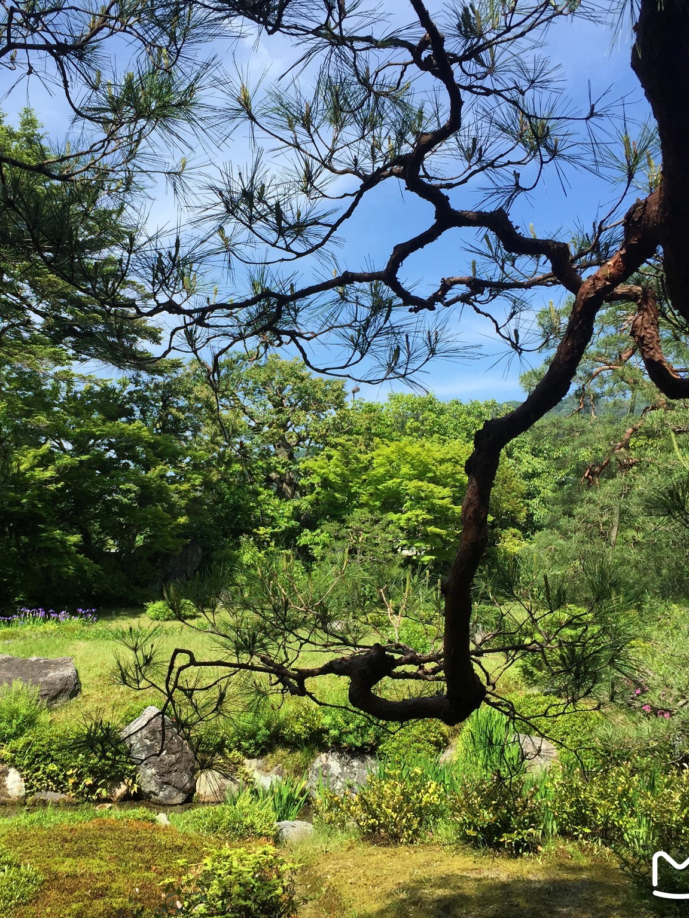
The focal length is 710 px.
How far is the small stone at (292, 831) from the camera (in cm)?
567.2
